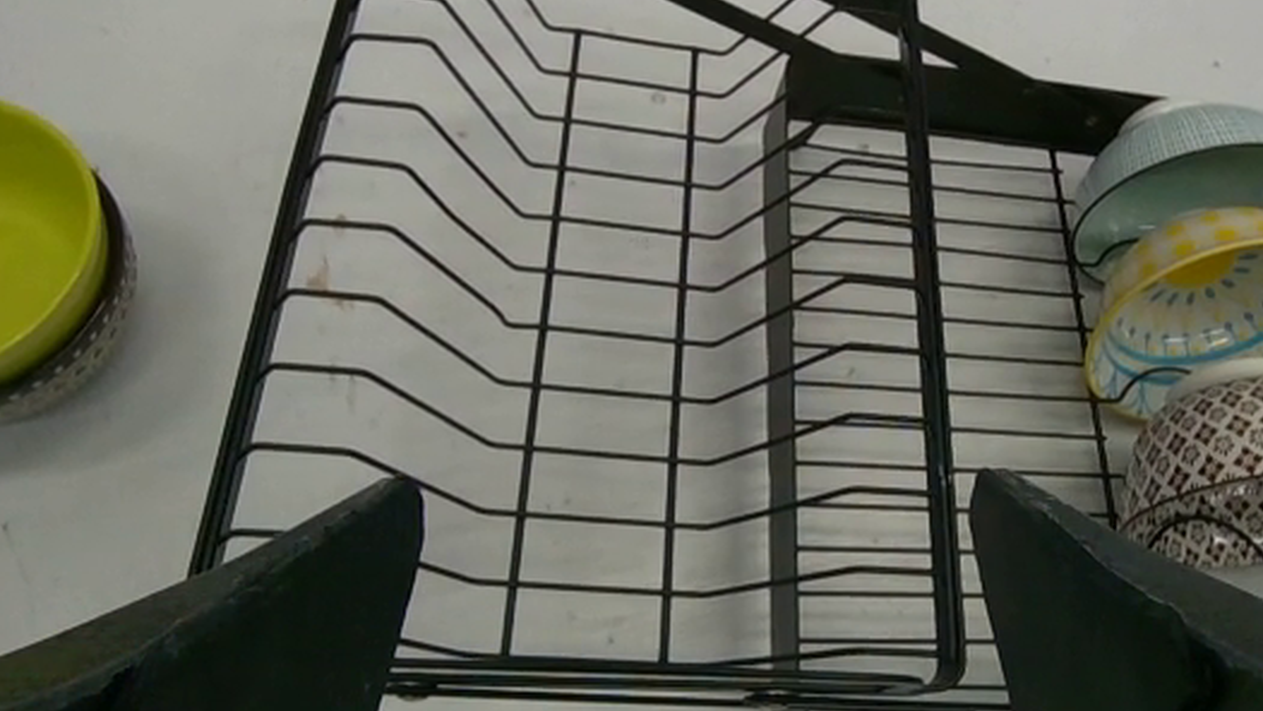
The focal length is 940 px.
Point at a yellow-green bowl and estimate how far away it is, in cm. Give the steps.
Pixel: (39, 243)
Edges: (37, 116), (37, 363)
Size in pixels = 363 − 116 = 247 px
Physical size ≈ 8.6 cm
Distance = focal length × physical size / size in pixels = 940 × 8.6 / 247 = 32.7 cm
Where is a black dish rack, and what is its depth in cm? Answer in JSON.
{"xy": [668, 255], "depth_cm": 43.9}
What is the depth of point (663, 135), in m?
0.463
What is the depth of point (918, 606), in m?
0.394
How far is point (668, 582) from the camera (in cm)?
37.7
